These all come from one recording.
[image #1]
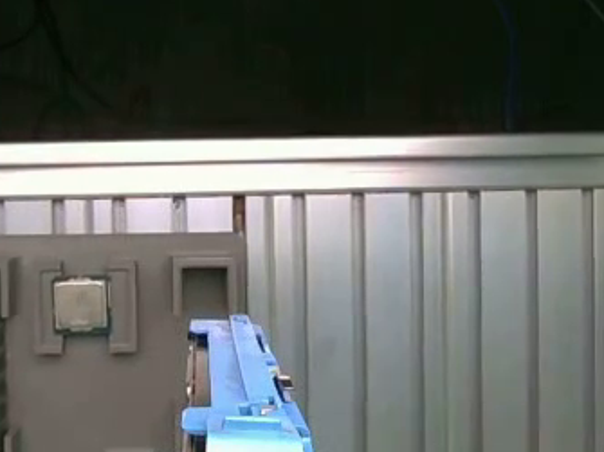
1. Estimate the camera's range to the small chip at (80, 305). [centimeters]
About 43.7 centimeters
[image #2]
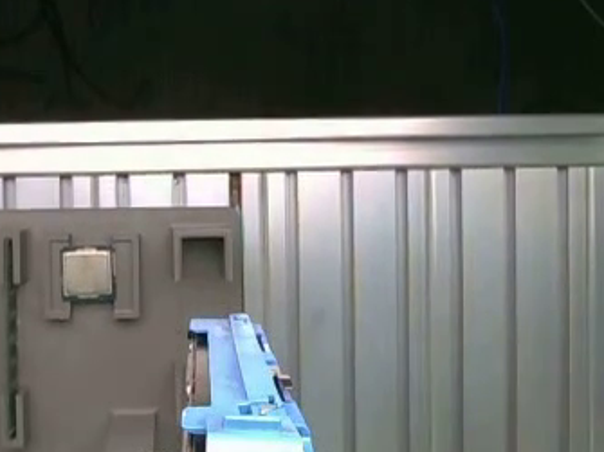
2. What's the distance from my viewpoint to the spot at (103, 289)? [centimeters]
About 47.1 centimeters
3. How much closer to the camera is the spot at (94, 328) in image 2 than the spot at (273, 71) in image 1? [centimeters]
82.4 centimeters
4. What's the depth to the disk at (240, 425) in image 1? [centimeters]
About 13.1 centimeters
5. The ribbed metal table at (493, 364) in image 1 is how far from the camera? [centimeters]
About 50.9 centimeters
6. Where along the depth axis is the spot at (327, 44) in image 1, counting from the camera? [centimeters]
About 132.0 centimeters
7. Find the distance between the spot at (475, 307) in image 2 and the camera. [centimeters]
About 54.0 centimeters
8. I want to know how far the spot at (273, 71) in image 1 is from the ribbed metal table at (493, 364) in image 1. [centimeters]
About 89.9 centimeters
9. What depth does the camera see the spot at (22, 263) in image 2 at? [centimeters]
About 46.1 centimeters
